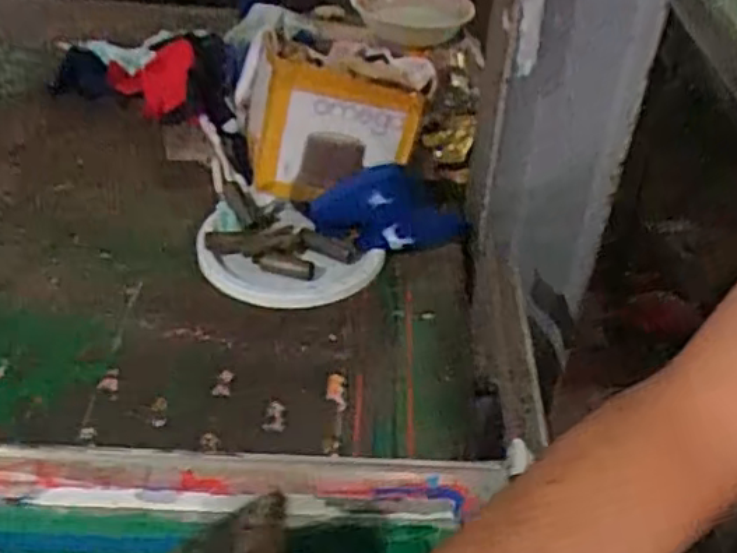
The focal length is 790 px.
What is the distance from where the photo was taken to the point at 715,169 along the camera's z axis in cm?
168.6

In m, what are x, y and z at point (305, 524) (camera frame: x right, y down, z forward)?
(-0.048, 0.189, 0.592)

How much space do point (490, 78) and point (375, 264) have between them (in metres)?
0.21

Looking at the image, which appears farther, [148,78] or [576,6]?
[148,78]

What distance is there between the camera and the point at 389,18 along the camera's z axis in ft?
4.05

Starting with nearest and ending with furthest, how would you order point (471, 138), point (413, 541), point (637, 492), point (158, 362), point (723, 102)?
point (637, 492) → point (413, 541) → point (158, 362) → point (471, 138) → point (723, 102)

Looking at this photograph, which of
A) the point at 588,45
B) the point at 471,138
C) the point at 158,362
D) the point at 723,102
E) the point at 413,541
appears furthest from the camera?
the point at 723,102

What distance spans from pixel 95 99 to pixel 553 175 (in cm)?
58.9

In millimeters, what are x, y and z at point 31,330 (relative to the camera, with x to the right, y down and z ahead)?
(-300, 49, 715)

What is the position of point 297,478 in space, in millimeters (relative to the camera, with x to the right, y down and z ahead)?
(-54, 153, 594)

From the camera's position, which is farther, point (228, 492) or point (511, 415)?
point (511, 415)

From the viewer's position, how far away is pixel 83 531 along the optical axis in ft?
1.90

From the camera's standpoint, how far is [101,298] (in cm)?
76.0

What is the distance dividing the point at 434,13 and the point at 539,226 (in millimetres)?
521

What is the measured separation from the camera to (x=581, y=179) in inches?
34.17

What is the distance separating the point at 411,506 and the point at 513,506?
0.617 ft

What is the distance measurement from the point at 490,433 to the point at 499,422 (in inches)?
0.56

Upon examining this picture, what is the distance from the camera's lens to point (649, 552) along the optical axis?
0.40 metres

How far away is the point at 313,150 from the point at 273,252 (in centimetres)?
11.3

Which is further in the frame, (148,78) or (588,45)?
(148,78)

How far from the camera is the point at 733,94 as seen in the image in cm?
165.9

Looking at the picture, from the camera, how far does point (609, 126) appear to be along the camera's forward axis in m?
0.81

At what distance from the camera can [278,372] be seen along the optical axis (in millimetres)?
708
